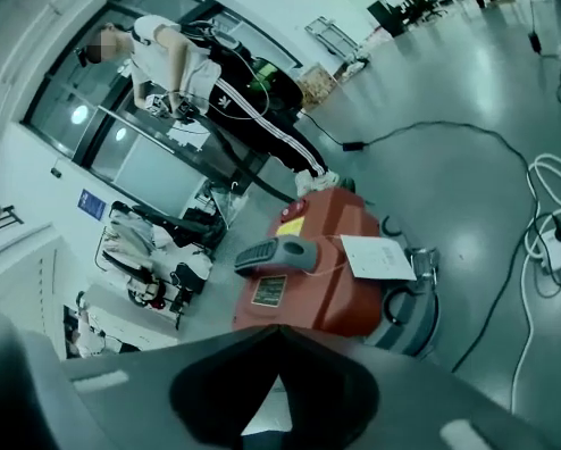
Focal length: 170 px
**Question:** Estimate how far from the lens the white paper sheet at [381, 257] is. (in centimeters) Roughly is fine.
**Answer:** Approximately 17 cm.

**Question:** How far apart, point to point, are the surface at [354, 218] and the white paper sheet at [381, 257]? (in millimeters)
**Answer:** That's roughly 66 mm.

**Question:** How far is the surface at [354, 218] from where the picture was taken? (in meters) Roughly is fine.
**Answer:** Somewhere near 0.22 m.

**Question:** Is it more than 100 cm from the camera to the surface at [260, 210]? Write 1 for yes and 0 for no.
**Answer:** 1

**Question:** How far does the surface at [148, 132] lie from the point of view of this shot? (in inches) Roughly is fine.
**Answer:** The depth is 81 in.

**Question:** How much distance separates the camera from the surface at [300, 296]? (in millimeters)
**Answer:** I'd say 175 mm.

